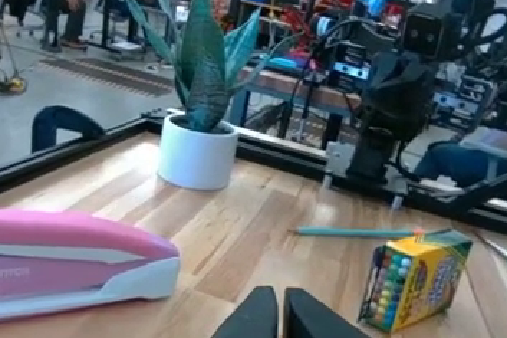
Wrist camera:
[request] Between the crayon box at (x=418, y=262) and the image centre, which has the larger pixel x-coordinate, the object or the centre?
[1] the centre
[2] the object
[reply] 2
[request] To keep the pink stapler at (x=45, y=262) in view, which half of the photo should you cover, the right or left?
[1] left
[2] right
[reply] 2
